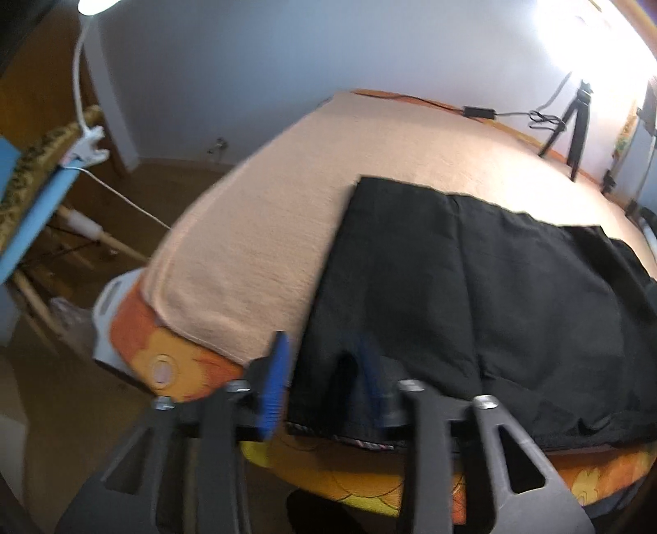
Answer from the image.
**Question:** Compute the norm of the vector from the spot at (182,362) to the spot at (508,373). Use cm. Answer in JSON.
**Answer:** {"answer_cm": 19.1}

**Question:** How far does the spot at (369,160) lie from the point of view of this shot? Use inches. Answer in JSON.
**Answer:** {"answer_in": 9.4}

